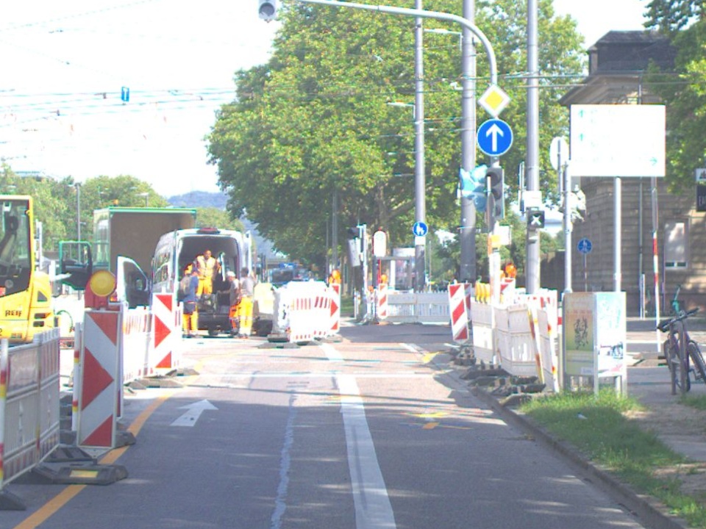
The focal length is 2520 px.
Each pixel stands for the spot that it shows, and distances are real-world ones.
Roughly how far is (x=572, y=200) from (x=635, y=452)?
3543 centimetres

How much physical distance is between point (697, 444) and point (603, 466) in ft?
7.24

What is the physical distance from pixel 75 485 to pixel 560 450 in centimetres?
590

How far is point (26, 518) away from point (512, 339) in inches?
968

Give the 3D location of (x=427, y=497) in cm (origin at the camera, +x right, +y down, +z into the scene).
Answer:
(54, 166, 1804)

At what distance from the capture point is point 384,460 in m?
21.3

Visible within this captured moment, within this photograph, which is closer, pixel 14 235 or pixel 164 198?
pixel 14 235

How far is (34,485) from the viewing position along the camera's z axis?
59.7ft

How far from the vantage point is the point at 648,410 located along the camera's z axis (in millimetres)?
26081

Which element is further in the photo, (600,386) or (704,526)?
(600,386)

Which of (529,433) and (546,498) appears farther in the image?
(529,433)

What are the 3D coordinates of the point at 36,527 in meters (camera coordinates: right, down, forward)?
(-1.91, 1.58, 15.14)

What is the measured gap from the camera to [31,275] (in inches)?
1304

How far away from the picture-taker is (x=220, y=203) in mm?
73812

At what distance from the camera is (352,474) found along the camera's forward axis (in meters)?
19.8

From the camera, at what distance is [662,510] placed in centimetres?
1691

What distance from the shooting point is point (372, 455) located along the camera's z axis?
71.7 feet

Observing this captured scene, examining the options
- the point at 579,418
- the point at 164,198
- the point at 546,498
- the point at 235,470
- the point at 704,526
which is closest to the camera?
the point at 704,526

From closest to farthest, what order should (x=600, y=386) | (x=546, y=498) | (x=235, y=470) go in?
(x=546, y=498) → (x=235, y=470) → (x=600, y=386)

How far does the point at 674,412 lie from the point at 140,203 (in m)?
48.6

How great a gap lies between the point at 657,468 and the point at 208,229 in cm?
4588

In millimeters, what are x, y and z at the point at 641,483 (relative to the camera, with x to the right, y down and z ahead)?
(2086, 1576, 18180)

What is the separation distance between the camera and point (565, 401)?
2671 cm
